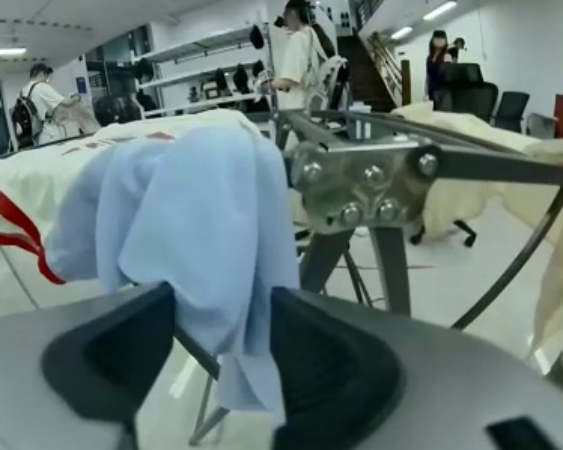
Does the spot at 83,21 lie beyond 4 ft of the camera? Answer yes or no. yes
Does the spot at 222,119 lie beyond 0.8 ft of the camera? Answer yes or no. yes
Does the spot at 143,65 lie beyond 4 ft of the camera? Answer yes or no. yes
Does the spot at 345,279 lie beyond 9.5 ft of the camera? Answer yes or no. no
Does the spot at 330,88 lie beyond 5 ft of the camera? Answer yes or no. no
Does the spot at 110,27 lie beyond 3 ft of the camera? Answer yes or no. yes
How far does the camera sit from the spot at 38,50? 6.1 ft
